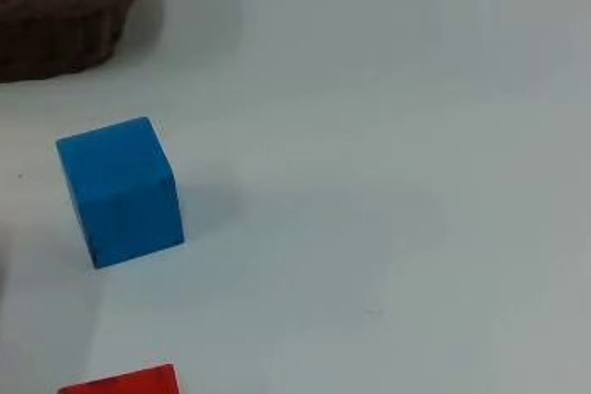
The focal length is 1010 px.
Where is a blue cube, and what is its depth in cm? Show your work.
Position in the image: (121, 179)
Edges: (105, 126), (141, 253)
Apparent size = √((141 − 105)² + (253 − 126)²) = 132 px
Physical size ≈ 6.6 cm
Distance = focal length × physical size ÷ apparent size = 1010 × 6.6 ÷ 132 = 50.5 cm
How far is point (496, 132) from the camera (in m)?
0.571
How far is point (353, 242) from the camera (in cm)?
52.2
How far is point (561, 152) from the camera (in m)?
0.558
